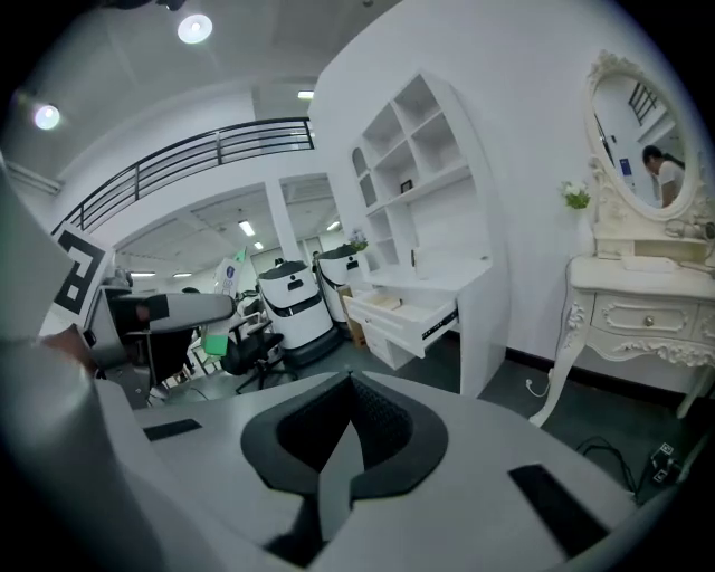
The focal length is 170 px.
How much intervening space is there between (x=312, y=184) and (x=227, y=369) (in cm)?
329.1

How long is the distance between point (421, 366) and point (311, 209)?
14.316ft

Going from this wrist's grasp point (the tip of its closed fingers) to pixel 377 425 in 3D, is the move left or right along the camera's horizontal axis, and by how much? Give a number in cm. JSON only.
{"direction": "right", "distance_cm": 1.9}

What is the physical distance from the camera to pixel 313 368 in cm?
153.3

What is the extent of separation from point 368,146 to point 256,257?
4049 mm

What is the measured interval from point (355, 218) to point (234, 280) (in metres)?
2.183

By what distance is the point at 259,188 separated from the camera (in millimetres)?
2185

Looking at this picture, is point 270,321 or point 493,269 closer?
point 493,269

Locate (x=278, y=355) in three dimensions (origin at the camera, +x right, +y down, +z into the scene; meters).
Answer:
(-0.885, 0.802, 1.767)

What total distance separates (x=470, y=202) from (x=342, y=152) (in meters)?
1.717

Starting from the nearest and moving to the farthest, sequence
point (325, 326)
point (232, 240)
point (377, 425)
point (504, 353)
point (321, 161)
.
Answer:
1. point (377, 425)
2. point (504, 353)
3. point (325, 326)
4. point (321, 161)
5. point (232, 240)

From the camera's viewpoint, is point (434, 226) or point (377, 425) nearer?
point (377, 425)

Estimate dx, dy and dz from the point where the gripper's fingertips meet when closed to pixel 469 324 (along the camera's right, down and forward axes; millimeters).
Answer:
(489, 109, 519)

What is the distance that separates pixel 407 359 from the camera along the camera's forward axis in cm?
128.5

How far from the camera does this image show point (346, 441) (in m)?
0.672

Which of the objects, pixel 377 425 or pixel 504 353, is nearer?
pixel 377 425

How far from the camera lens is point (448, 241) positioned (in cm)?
114.7

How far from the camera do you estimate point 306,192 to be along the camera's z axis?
10.709 ft

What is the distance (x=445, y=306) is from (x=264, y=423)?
2.088 feet

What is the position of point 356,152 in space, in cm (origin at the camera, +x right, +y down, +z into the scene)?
(1.1, -117.4, 125.4)

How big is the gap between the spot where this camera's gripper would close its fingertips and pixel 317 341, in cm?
169.1

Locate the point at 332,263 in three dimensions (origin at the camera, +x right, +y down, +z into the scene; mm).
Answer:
(-255, -253, 1819)

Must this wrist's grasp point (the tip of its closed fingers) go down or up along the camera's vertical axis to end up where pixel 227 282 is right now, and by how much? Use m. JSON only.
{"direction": "up", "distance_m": 0.057}

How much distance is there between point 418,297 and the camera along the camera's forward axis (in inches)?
32.81

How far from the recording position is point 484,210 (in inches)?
26.05

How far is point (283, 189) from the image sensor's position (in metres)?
2.784

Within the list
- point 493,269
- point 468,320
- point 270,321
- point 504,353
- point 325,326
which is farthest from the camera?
point 325,326
